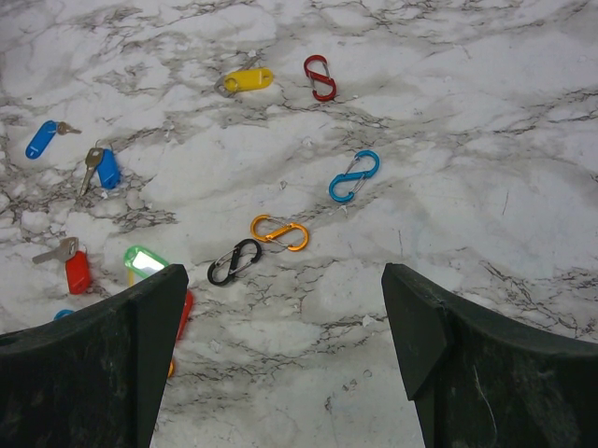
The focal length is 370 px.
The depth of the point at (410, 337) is 11 centimetres.
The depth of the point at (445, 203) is 29 centimetres.
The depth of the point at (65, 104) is 41 centimetres.
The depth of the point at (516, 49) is 31 centimetres.
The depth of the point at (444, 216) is 28 centimetres.
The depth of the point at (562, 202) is 27 centimetres.
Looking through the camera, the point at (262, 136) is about 34 centimetres away.
